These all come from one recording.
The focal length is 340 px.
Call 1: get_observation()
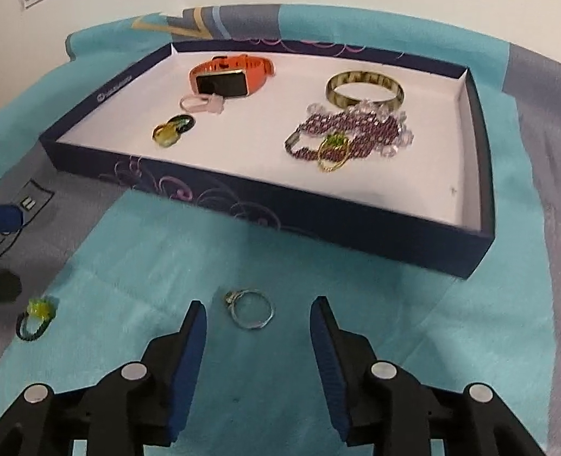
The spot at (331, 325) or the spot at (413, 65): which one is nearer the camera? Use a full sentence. Checking the spot at (331, 325) against the spot at (413, 65), the one with less depth is the spot at (331, 325).
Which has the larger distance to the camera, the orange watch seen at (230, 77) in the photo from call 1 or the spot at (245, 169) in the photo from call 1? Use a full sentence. Between the orange watch seen at (230, 77) in the photo from call 1 and the spot at (245, 169) in the photo from call 1, the one lying at greater depth is the orange watch seen at (230, 77) in the photo from call 1.
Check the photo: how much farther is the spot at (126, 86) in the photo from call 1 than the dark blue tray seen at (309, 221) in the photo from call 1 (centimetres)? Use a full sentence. With the dark blue tray seen at (309, 221) in the photo from call 1 set to zero depth, the spot at (126, 86) in the photo from call 1 sits at 12.1 cm.
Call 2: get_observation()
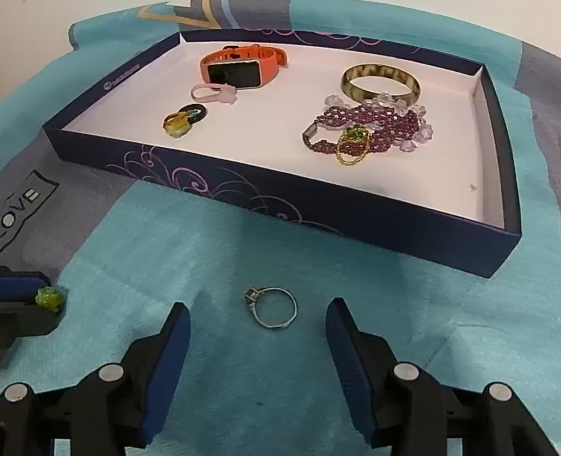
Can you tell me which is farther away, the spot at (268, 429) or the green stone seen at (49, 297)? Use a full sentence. Of the spot at (268, 429) and the green stone seen at (49, 297), the one sitting further away is the green stone seen at (49, 297).
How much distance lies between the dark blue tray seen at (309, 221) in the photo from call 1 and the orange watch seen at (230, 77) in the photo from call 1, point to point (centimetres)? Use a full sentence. The Euclidean distance from the dark blue tray seen at (309, 221) in the photo from call 1 to the orange watch seen at (230, 77) in the photo from call 1 measures 15.6 cm.
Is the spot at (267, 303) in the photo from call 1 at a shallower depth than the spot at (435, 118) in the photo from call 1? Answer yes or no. yes
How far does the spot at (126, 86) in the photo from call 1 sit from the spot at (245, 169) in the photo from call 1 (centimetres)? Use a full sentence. distance from the spot at (245, 169) in the photo from call 1 to the spot at (126, 86) in the photo from call 1 is roughly 17.6 cm
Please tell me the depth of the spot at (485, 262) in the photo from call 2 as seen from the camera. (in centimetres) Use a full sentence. The scene depth at the spot at (485, 262) in the photo from call 2 is 12.4 cm.
